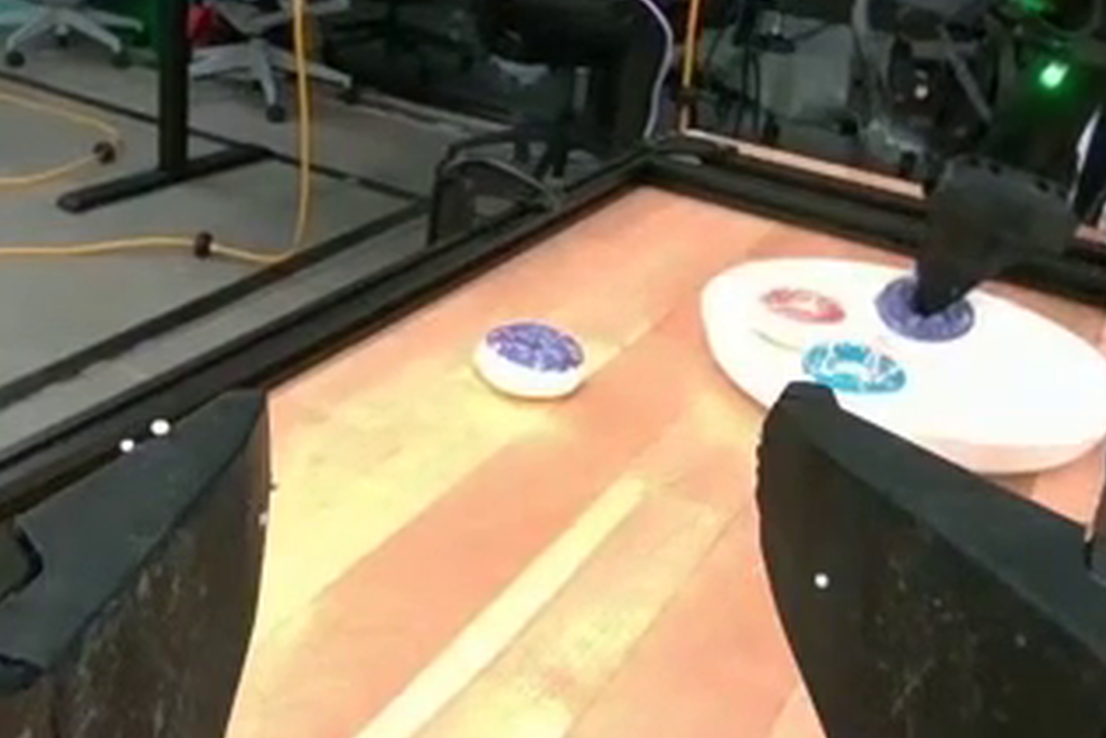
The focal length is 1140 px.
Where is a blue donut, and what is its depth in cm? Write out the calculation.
Location: (880, 379)
Edges: (803, 369), (901, 369)
Size in pixels = 901 - 803 = 98 px
Real size ≈ 4.6 cm
Depth = focal length × real size / size in pixels = 1140 × 4.6 / 98 = 53.5 cm
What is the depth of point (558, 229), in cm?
72.3
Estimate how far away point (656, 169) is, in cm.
83.8
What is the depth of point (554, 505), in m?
0.437
